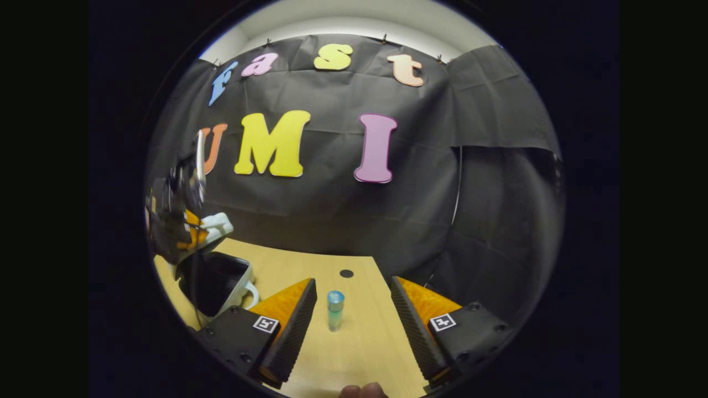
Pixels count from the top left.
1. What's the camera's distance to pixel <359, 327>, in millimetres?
about 429mm
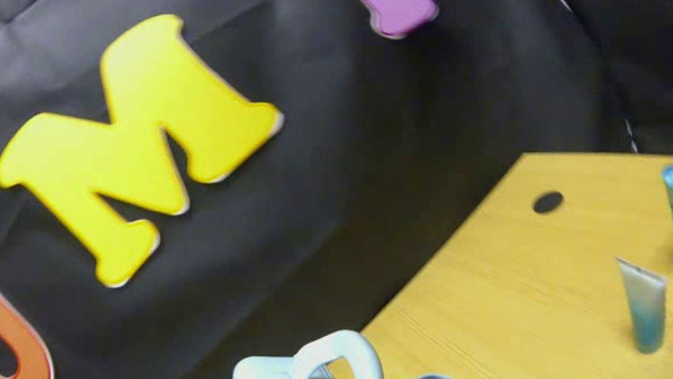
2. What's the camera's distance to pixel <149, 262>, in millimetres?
about 422mm
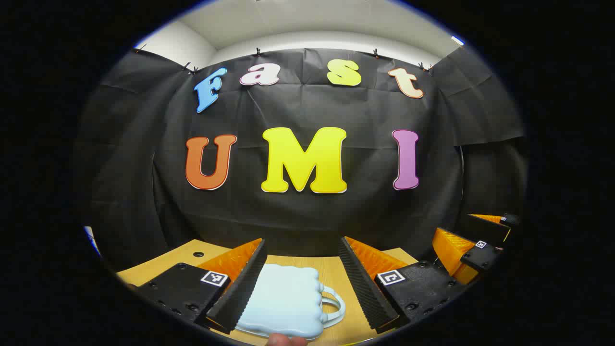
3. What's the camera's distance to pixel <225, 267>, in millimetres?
about 75mm
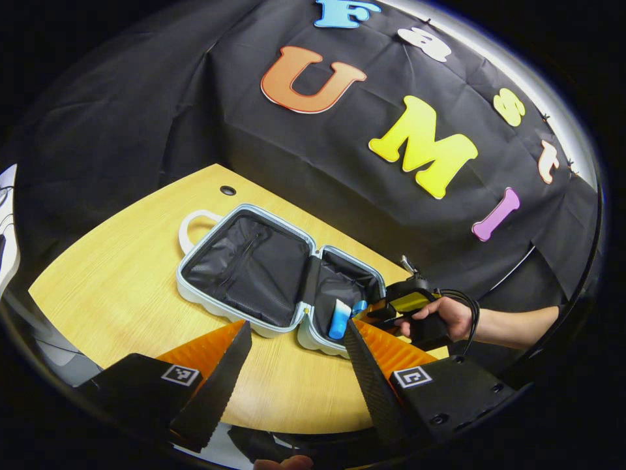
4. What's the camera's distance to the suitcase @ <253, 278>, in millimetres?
about 347mm
